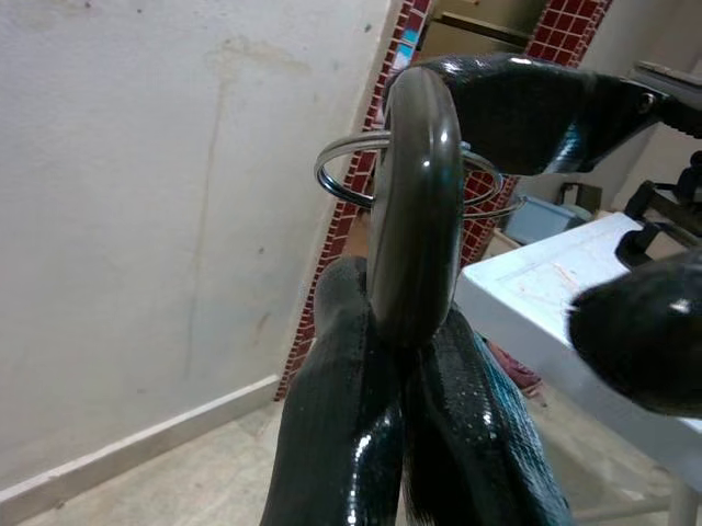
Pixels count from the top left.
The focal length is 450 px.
- which is deeper the spot at pixel column 31, row 166 or the spot at pixel column 251, row 99
- That would be the spot at pixel column 251, row 99.
- Depth reading at the spot at pixel column 160, row 396?
- That's 881 millimeters.
- Estimate how far the spot at pixel column 31, row 166 lies from the spot at pixel column 192, row 299 in the physical scene.
- It's about 358 millimeters.
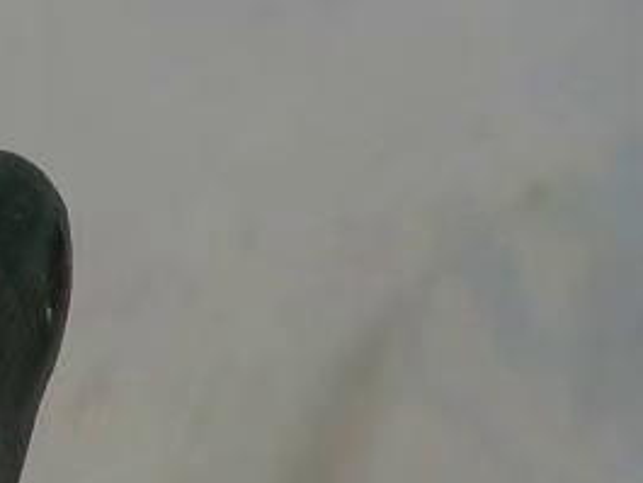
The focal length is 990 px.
- which is deeper the spot at pixel column 370, row 226 or the spot at pixel column 115, row 25
- That would be the spot at pixel column 370, row 226.
- Depth reading at the spot at pixel column 367, row 382?
- That's 462 millimeters.
- Estimate how far the spot at pixel column 115, row 25 lies from the spot at pixel column 214, row 445 in the physical scene.
- It's about 230 millimeters.
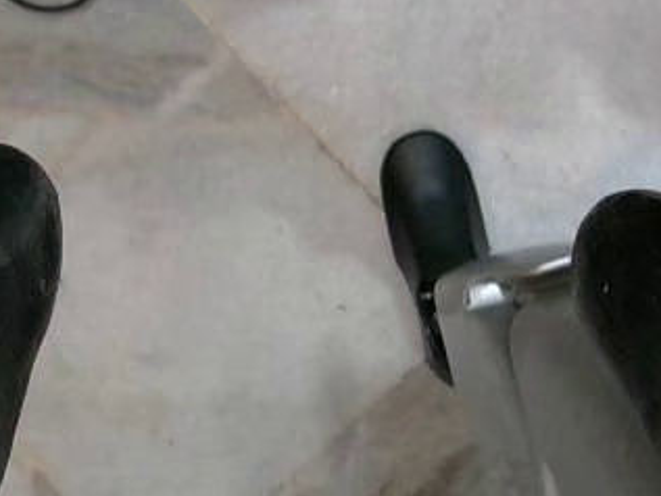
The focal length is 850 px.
- Depth reading at the spot at pixel column 74, row 117?
- That's 640 millimeters.
- Estimate how far the spot at pixel column 374, row 46 lies from the spot at pixel column 124, row 69 in the physical scene.
- It's about 193 millimeters.
